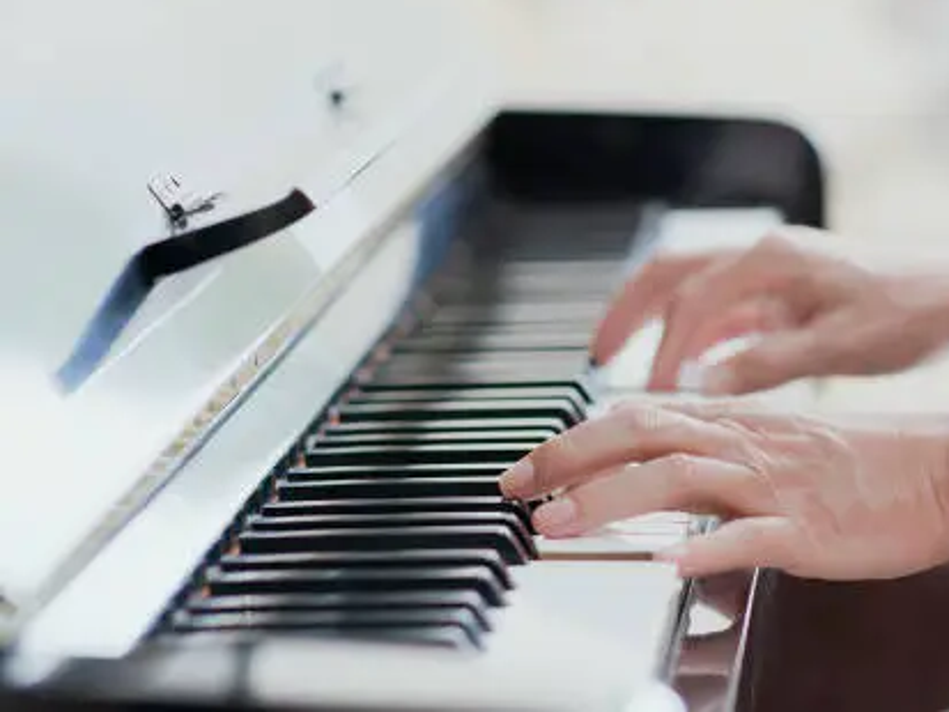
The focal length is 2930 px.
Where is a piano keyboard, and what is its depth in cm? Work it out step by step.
Location: (423, 460)
Edge pixels: (230, 639), (635, 212)
Size in the image = √((635 - 230)² + (639 - 212)²) = 589 px
Actual size ≈ 21.8 cm
Distance from the camera = focal length × actual size / size in the image = 2930 × 21.8 / 589 = 108.4 cm
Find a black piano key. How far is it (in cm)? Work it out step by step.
Location: (336, 621)
Edge pixels: (171, 621), (481, 621)
Size in the image = 481 - 171 = 310 px
Actual size ≈ 10.2 cm
Distance from the camera = focal length × actual size / size in the image = 2930 × 10.2 / 310 = 96.4 cm
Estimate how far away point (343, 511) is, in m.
1.052
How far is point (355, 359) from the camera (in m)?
1.199
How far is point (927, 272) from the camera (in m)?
1.282
